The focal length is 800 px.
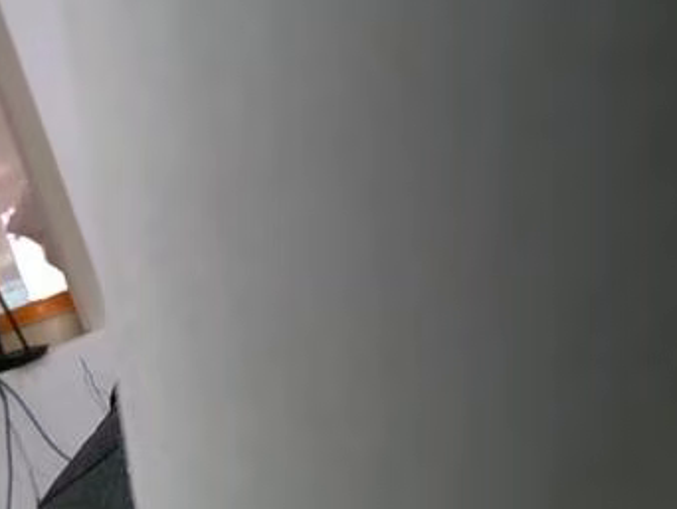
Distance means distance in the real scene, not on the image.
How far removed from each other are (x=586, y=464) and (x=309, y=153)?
0.086ft

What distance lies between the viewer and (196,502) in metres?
0.059

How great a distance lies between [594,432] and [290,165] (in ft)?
0.082

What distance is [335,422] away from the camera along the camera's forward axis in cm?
5.2

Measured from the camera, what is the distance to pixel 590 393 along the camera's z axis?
5.0 centimetres

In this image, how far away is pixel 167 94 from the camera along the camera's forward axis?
0.048 m

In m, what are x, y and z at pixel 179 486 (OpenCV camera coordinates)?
(-0.012, 0.017, 0.060)

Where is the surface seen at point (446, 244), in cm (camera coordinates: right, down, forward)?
(0.6, -0.1, 4.6)

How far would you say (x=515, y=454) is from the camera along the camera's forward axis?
0.051 m

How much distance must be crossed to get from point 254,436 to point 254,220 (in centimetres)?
1.5

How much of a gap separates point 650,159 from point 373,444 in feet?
0.078

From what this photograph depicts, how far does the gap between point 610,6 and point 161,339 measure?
3.5 centimetres

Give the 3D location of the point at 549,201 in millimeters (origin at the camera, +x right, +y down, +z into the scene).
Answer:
(12, -3, 45)

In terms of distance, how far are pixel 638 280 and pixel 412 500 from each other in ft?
0.066

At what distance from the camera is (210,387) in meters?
0.055

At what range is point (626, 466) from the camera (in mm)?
52

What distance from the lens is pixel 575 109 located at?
44mm

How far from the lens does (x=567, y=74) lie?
0.142 feet
